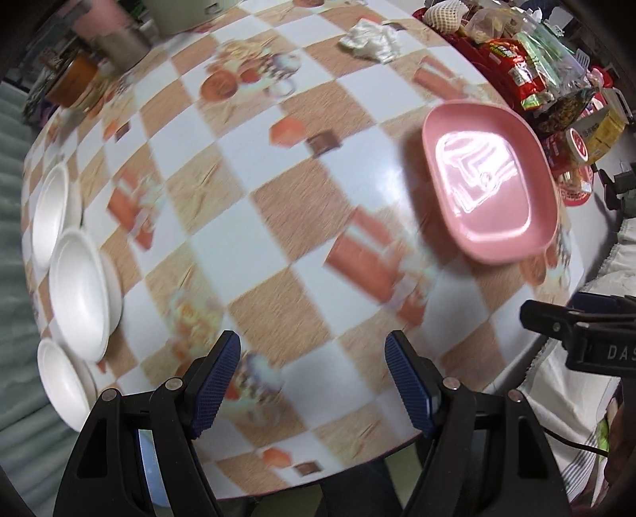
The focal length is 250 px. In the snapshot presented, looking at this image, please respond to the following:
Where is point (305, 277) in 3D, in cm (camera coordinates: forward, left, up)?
(18.3, 0.4, -0.4)

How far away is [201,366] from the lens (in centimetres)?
8.1

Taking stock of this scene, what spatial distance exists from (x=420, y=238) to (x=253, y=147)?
0.16 metres

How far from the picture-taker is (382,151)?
178mm

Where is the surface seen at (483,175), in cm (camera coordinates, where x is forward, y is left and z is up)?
(17.1, -16.0, 8.8)

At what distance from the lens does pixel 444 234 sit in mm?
177

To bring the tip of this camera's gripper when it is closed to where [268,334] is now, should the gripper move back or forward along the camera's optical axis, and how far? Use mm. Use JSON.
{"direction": "forward", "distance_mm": 55}

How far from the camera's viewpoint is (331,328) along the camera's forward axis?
7.14 inches

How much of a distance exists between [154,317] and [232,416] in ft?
0.39

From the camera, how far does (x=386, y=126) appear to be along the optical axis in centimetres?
17.7

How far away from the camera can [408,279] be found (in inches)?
7.07

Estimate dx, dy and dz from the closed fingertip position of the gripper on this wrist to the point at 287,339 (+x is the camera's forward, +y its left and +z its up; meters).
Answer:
(0.054, 0.018, -0.018)

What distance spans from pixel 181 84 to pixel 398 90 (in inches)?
9.10

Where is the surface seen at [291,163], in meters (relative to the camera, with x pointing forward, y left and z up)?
(0.182, 0.016, 0.086)

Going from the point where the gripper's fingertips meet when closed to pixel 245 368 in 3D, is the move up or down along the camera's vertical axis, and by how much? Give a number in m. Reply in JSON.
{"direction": "down", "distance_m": 0.046}

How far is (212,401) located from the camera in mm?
76

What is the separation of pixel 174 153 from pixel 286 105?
11.3 cm

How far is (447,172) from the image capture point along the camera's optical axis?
0.17 metres

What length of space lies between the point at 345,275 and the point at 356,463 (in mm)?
187

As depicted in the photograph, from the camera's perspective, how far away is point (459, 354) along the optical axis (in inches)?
7.01

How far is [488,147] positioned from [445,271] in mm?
136

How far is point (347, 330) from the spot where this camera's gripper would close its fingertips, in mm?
58
